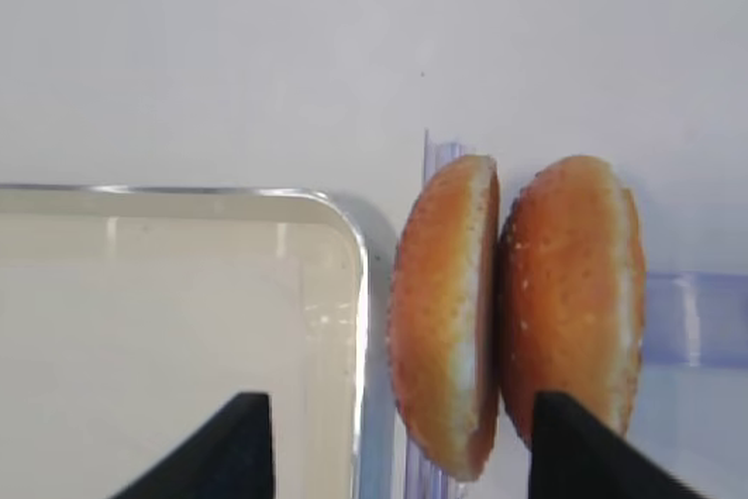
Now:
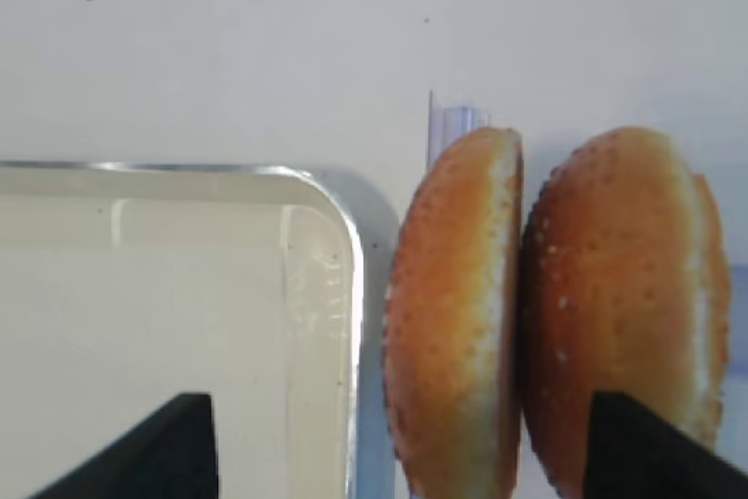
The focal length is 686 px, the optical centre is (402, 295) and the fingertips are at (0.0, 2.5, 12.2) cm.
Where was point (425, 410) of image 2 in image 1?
[420, 358]
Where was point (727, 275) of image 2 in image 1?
[643, 259]
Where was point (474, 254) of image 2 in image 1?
[457, 243]
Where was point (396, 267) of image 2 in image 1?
[399, 258]
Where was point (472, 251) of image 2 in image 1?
[456, 241]
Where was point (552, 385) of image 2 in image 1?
[518, 350]
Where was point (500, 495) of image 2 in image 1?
[478, 431]
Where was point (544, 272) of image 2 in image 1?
[512, 264]
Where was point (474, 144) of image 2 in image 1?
[459, 166]
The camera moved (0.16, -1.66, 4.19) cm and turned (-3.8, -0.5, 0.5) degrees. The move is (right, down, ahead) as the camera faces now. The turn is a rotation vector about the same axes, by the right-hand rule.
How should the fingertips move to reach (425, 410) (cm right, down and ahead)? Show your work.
In image 1: (420, 358)
Lens distortion: small
Corrected for the turn = (420, 358) rotated by (3.8, 0.5, -0.5) degrees = (426, 312)
Shift in y = 312 - 410 = -98 px
Pixels from centre = 312 - 295 = 17 px
Depth = (focal length * move down - pixels from centre * move ahead) / shift = (686 * (-1.66) - 17 * 4.19) / (-98) = (-1138.76 - 71.23) / (-98) = -1209.99 / (-98) = 12.3 cm
Right of the camera = (x - centre x) * depth / focal length = (425 - 402) * 12.3 / 686 = 0.4 cm
Down from the camera = (y - centre y) * depth / focal length = (410 - 295) * 12.3 / 686 = 2.1 cm
Offset = (right, down, depth) - fingertips = (0.4, 2.1, 12.3) - (0.0, 2.5, 12.2) = (0.4, -0.4, 0.1) cm
Between the fingers? yes
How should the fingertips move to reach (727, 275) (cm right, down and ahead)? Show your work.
In image 1: (643, 259)
Lens distortion: small
Corrected for the turn = (643, 259) rotated by (3.8, 0.5, -0.5) degrees = (651, 211)
Shift in x = 651 - 727 = -76 px
Pixels from centre = 651 - 402 = 249 px
Depth = (focal length * move right - pixels from centre * move ahead) / shift = (686 * 0.16 - 249 * 4.19) / (-76) = (109.76 - 1043.31) / (-76) = -933.55 / (-76) = 12.3 cm
Right of the camera = (x - centre x) * depth / focal length = (727 - 402) * 12.3 / 686 = 5.8 cm
Down from the camera = (y - centre y) * depth / focal length = (275 - 295) * 12.3 / 686 = -0.4 cm
Offset = (right, down, depth) - fingertips = (5.8, -0.4, 12.3) - (0.0, 2.5, 12.2) = (5.8, -2.9, 0.1) cm
Between the fingers? no
